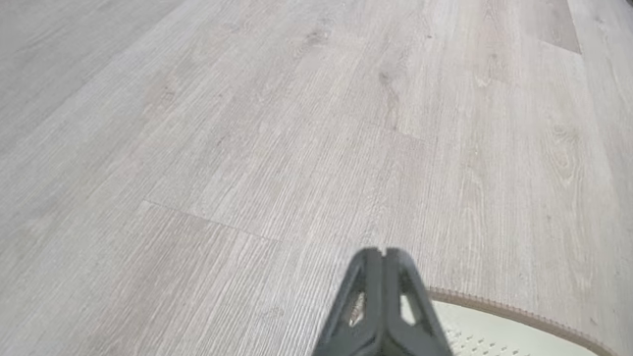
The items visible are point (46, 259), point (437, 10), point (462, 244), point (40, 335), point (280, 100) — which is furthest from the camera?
point (437, 10)

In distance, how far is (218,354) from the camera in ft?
1.751

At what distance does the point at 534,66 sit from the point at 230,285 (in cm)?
95.6

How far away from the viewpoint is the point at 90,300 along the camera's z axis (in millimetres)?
563

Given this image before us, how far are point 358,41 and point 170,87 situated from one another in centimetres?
42.6

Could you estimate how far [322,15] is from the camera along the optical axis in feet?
3.673

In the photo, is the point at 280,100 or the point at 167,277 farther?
the point at 280,100

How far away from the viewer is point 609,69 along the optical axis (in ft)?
4.060

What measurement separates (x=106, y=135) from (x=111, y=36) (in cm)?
26.2

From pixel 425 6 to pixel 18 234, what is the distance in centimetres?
105.2

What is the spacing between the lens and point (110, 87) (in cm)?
81.8

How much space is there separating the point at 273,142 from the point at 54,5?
511 mm

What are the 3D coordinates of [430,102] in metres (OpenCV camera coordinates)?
(0.227, -0.154, 0.951)

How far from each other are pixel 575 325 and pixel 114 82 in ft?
2.628

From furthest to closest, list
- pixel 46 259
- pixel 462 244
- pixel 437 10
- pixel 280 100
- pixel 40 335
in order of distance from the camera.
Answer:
pixel 437 10, pixel 280 100, pixel 462 244, pixel 46 259, pixel 40 335

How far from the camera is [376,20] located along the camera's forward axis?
45.31 inches

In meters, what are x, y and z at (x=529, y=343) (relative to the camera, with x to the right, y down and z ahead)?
(0.211, 0.166, 0.445)

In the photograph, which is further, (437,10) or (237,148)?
(437,10)

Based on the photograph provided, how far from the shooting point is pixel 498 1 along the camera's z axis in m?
1.405

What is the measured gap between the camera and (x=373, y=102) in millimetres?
916

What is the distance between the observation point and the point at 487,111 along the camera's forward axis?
37.99 inches

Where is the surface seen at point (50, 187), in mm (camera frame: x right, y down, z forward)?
(-337, 13, 666)
